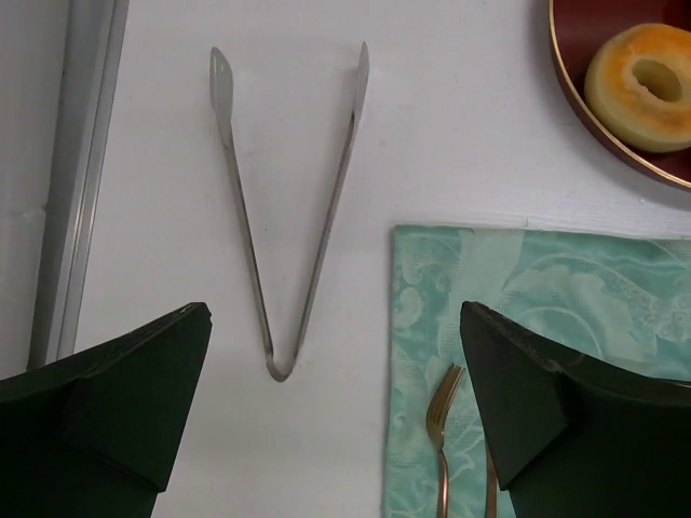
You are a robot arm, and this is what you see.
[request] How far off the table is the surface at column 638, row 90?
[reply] Approximately 41mm.
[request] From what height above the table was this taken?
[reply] Approximately 340mm.
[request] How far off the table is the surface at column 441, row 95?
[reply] Approximately 0mm.
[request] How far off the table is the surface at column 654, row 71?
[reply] Approximately 33mm.
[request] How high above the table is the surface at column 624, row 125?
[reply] Approximately 34mm.
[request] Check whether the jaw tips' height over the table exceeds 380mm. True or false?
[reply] False.
